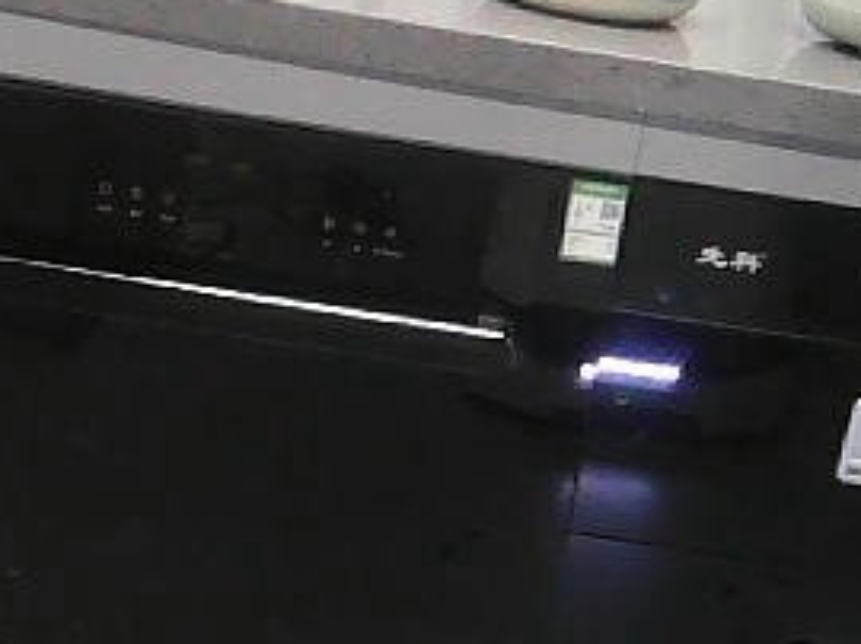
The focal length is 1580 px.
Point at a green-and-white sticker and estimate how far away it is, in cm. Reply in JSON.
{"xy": [597, 205], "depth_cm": 121.7}
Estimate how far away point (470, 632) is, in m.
1.370
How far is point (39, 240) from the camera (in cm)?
124.1
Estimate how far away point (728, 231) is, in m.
1.222
